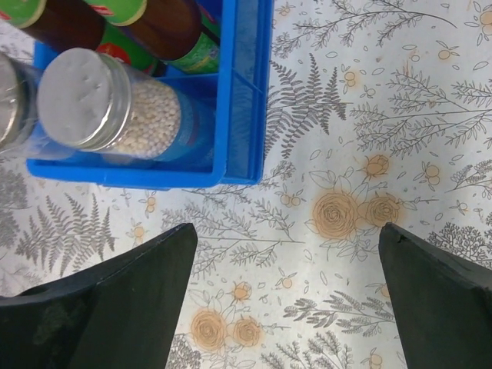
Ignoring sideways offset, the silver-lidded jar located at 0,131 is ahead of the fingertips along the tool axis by 72 mm.
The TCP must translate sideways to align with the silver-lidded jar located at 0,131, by 172 mm to the left.
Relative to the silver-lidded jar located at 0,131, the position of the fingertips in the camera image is lower.
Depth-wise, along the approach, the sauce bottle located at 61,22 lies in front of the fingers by 160 mm.
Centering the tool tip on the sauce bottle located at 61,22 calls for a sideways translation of 162 mm to the left.
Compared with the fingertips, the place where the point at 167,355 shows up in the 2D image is lower.
